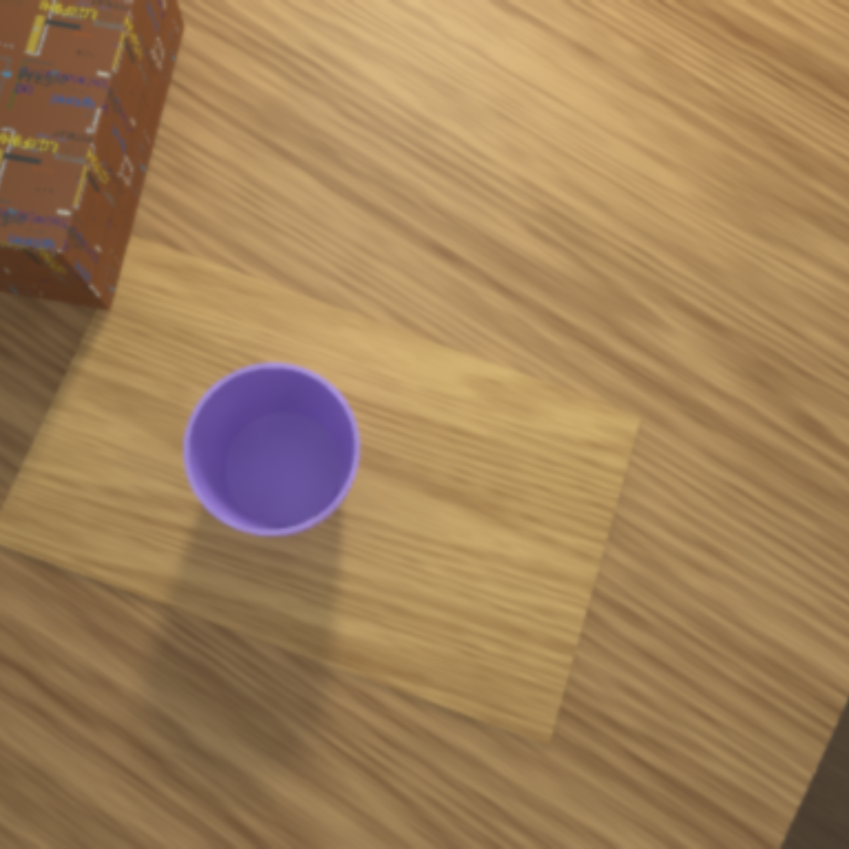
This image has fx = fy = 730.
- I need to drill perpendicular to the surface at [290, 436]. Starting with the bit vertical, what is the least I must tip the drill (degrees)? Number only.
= 0
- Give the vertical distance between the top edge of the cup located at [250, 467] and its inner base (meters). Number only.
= 0.072
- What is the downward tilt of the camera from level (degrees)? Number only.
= 76
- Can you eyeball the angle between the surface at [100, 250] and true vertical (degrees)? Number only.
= 0
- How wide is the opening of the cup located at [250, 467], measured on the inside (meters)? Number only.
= 0.087
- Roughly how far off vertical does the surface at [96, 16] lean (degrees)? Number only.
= 90
